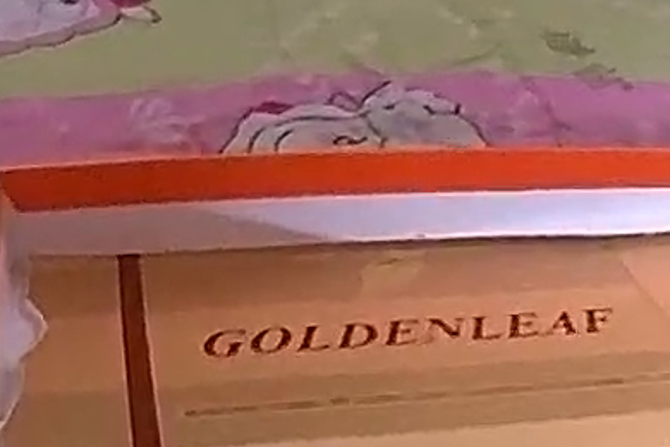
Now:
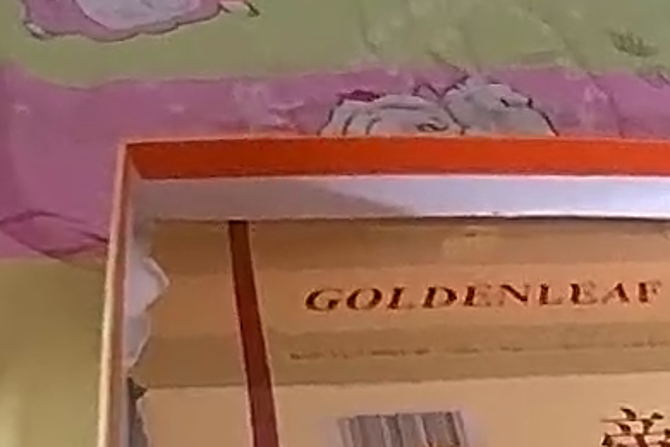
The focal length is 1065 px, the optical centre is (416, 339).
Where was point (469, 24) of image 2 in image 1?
[390, 26]
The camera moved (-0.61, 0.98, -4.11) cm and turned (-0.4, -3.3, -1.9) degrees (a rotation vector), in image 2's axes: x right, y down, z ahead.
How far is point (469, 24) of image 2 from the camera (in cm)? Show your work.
Same point in image 1: (390, 26)
Lens distortion: too large to triangulate
Estimated depth ~ 50.0 cm
